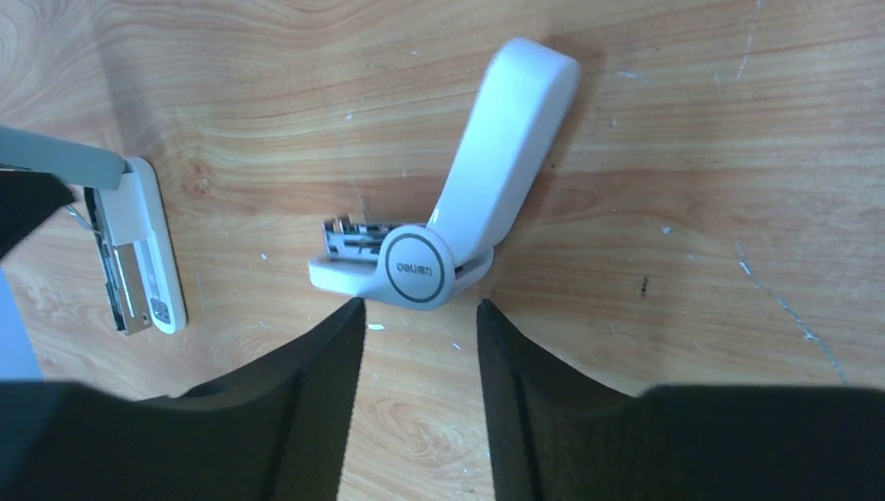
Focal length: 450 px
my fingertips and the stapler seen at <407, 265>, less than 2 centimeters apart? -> no
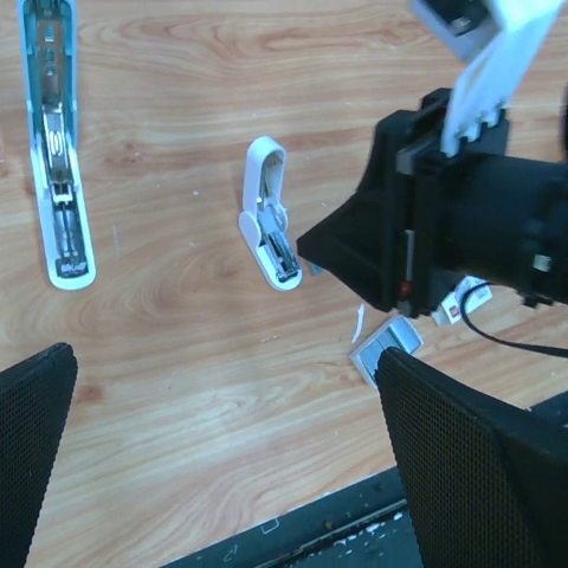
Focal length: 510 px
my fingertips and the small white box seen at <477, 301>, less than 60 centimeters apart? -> yes
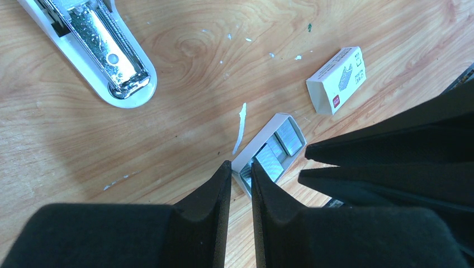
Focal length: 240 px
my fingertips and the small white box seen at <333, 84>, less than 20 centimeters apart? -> yes
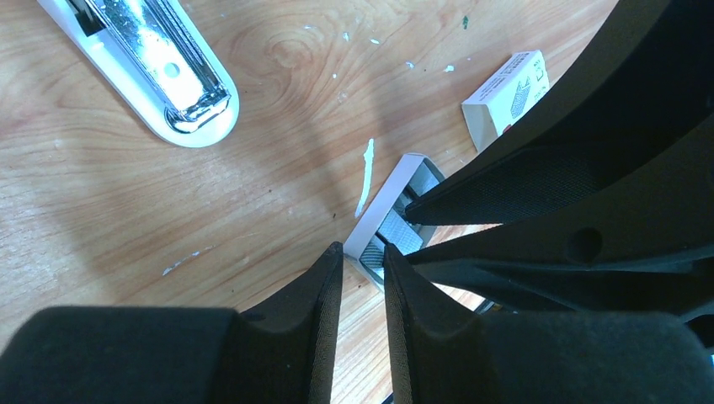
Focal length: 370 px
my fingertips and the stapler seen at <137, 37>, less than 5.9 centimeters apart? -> no
